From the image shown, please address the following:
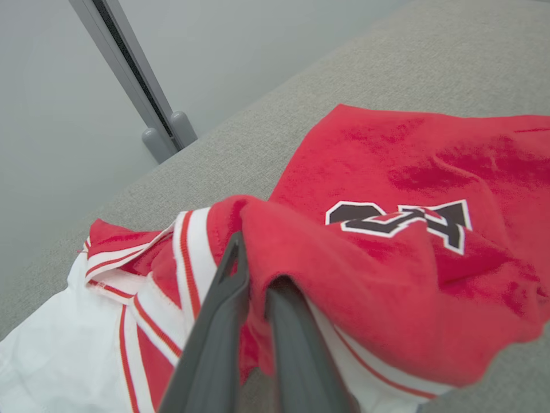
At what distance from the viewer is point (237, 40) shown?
0.632 metres

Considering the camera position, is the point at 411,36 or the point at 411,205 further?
the point at 411,36

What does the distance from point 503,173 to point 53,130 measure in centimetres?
63.6

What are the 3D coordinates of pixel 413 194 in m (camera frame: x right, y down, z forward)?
(0.097, -0.008, 0.200)

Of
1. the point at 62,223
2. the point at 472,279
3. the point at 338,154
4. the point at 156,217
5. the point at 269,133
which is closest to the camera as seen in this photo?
the point at 472,279

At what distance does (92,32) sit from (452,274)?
596 millimetres

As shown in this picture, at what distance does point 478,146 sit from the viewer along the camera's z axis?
20.8 cm

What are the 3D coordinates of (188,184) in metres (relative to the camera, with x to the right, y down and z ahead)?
(-0.087, -0.022, 0.281)

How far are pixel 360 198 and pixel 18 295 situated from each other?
1.022ft

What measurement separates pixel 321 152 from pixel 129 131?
1.650 ft

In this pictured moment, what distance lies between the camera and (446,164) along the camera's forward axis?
0.661ft

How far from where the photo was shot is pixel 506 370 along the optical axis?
0.151 metres

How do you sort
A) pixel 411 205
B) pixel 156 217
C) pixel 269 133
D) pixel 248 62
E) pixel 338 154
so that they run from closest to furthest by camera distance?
pixel 411 205 < pixel 338 154 < pixel 156 217 < pixel 269 133 < pixel 248 62

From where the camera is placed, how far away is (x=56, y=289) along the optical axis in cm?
23.0

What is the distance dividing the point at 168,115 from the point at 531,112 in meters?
0.601

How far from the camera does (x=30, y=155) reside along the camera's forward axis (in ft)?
1.564

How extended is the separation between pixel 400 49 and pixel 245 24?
389mm

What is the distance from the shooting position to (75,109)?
0.491m

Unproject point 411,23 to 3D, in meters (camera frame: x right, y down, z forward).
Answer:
(0.204, -0.273, 0.431)

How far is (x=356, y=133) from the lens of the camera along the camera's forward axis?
0.233 metres

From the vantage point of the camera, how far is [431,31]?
400 millimetres

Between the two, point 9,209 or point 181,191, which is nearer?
point 181,191
